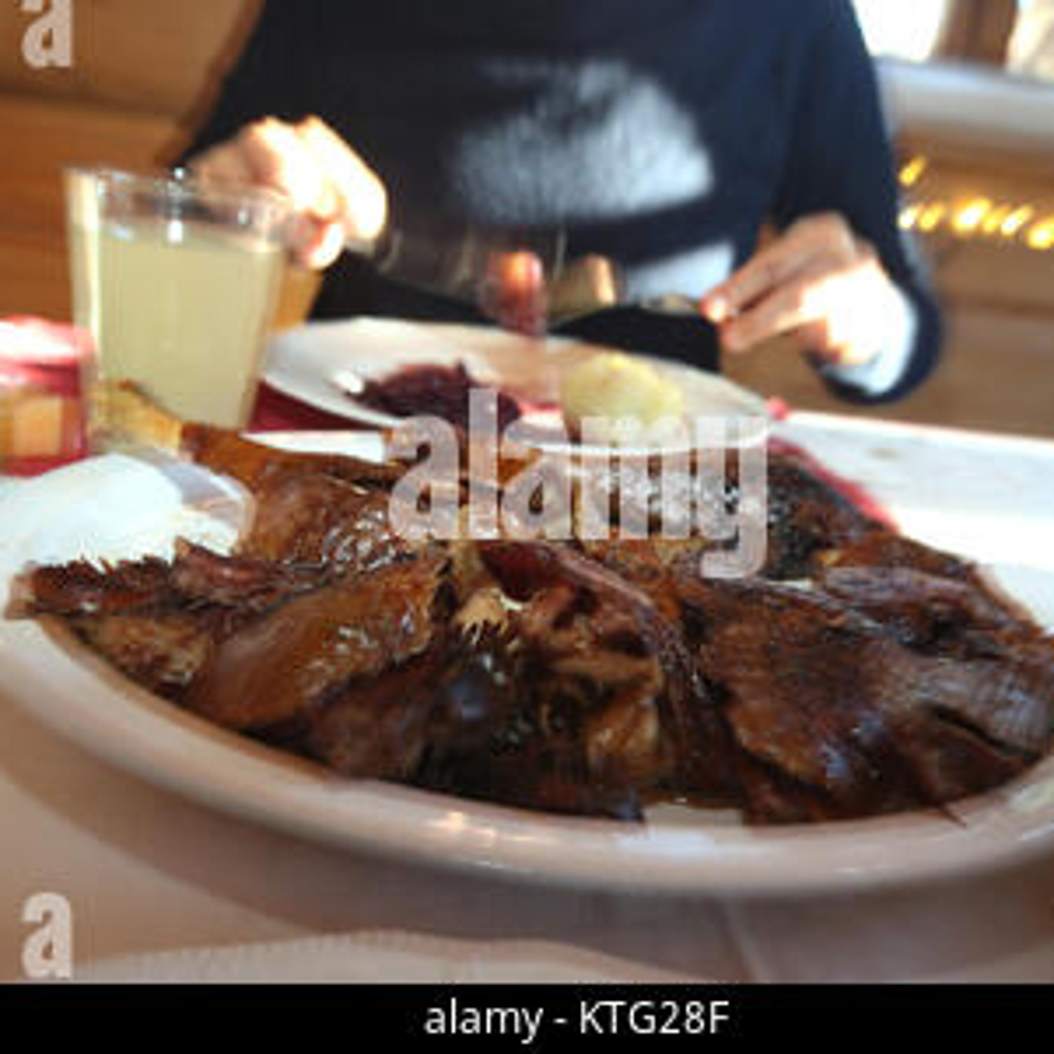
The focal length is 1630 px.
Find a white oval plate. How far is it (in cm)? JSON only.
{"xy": [470, 824], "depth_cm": 39.5}
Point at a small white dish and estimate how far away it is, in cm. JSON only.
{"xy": [491, 362], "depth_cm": 91.9}
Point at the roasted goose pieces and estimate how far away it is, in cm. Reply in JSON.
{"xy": [586, 649], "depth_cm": 44.6}
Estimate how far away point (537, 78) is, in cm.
127.5
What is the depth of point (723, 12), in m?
1.33
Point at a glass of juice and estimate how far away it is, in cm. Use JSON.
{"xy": [173, 288], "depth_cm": 75.3}
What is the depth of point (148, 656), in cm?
44.2
